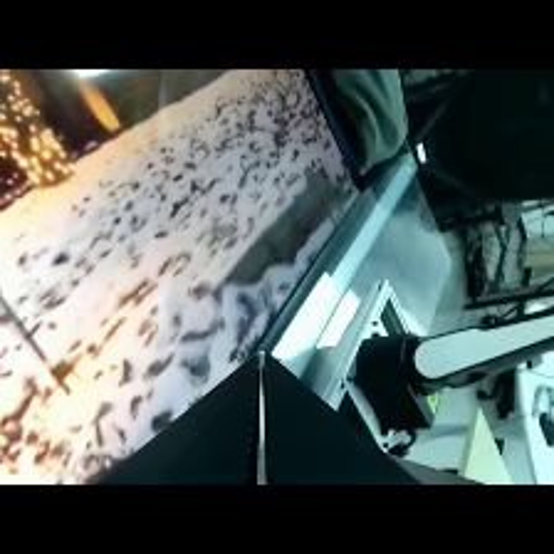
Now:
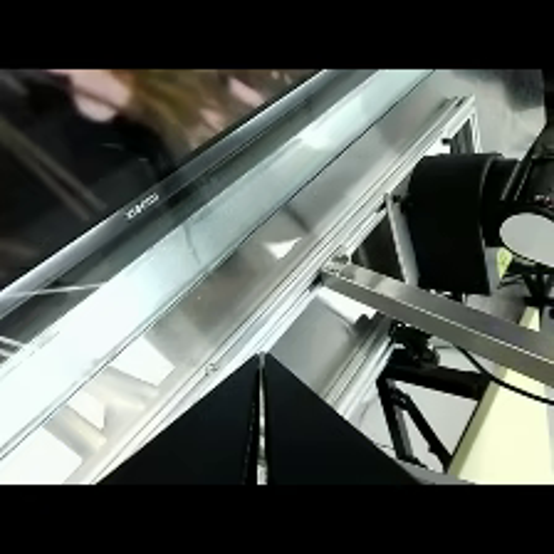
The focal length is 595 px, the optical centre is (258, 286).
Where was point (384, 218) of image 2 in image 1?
[346, 393]
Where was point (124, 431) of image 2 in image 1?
out of view
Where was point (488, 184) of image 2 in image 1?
[407, 357]
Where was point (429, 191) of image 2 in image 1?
[371, 367]
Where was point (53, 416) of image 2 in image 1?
out of view
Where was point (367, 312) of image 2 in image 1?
hidden
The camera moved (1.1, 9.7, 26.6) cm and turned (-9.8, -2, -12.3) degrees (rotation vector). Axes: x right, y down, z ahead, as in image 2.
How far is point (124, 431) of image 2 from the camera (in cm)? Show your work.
Match in image 1: out of view, so can't triangulate
Depth ≈ 35.3 cm
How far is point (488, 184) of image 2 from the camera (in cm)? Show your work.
Match in image 1: (407, 357)
Lens distortion: small
Without the rotation = (407, 357) rotated by (9.8, 2, 12.3) degrees = (420, 288)
Shift in y = 288 - 184 = 104 px
Pixels from centre = 288 - 286 = 2 px
Depth = (focal length × move down - pixels from centre × move ahead) / shift = (595 × 9.7 - 2 × 26.6) / 104 = (5771.5 - 53.2) / 104 = 5718.3 / 104 = 55.0 cm
